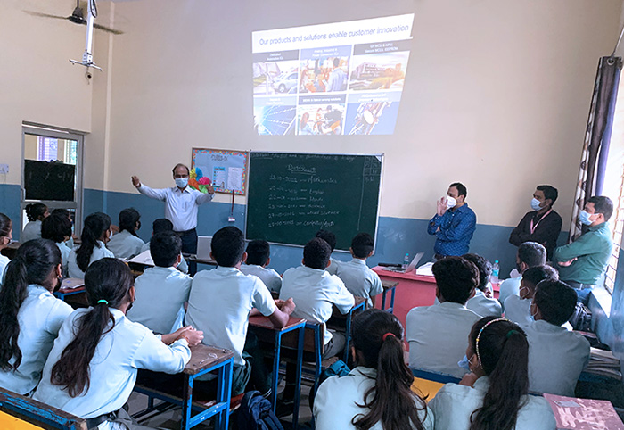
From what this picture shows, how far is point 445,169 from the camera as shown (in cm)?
490

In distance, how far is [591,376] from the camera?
2074 mm

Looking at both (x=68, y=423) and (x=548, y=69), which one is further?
(x=548, y=69)

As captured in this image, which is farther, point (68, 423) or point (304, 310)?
point (304, 310)

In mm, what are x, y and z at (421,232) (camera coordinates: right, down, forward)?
(1198, 191, 5043)

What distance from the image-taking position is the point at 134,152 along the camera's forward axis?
6688 millimetres

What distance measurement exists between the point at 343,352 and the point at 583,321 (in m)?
1.69

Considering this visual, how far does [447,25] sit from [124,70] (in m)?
4.57

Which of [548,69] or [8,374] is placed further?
[548,69]

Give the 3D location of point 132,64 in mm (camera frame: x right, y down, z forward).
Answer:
(-2599, -2174, 6652)

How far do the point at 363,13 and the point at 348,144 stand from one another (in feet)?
4.84

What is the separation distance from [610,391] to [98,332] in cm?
225

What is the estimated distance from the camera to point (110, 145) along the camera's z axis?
22.5ft

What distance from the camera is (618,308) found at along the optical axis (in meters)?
2.32

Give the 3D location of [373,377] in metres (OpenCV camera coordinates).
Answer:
(0.18, 0.47, 1.34)

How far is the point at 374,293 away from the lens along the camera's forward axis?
3344mm

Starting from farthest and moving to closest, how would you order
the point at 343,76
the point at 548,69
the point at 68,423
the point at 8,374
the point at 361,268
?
the point at 343,76, the point at 548,69, the point at 361,268, the point at 8,374, the point at 68,423

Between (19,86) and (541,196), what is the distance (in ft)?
20.5

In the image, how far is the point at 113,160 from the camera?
6.84 metres

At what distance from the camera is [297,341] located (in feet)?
8.21

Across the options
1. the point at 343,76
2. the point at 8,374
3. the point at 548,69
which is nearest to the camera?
the point at 8,374

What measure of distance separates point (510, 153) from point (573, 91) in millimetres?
785

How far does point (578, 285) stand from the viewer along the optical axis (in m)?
3.47
